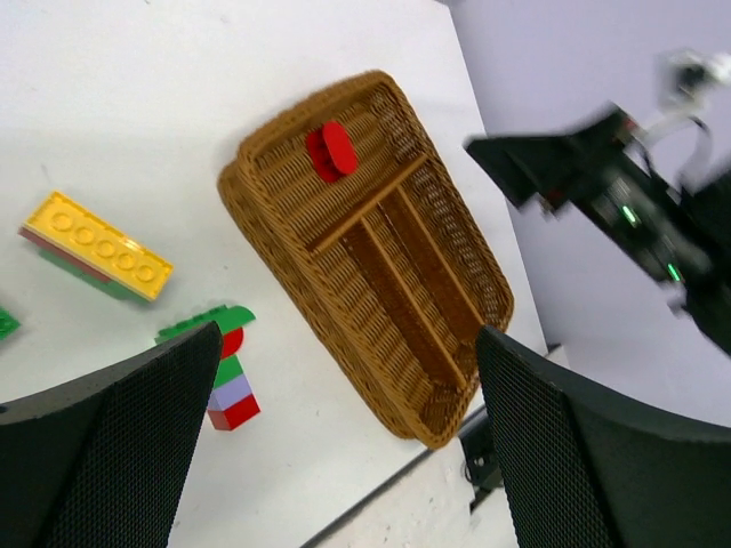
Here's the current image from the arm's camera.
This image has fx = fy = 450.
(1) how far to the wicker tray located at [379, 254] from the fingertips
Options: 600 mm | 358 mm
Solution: 358 mm
